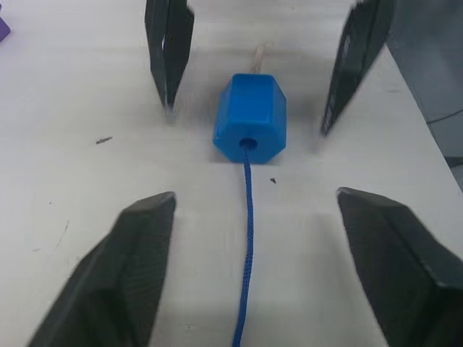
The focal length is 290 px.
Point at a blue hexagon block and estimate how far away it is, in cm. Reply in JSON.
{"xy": [251, 111], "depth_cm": 11.7}
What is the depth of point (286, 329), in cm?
9.5
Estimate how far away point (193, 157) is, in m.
0.140
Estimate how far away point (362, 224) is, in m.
0.080
